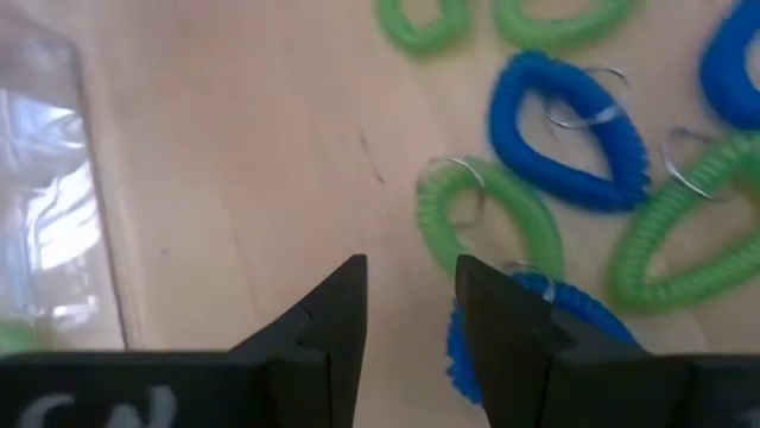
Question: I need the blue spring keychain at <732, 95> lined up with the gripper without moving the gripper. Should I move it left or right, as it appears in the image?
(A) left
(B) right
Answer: A

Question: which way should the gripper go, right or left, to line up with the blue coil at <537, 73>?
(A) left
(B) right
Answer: B

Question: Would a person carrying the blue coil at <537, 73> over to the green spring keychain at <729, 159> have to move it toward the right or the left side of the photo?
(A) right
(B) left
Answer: A

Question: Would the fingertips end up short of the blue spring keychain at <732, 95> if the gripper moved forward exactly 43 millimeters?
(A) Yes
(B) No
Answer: B

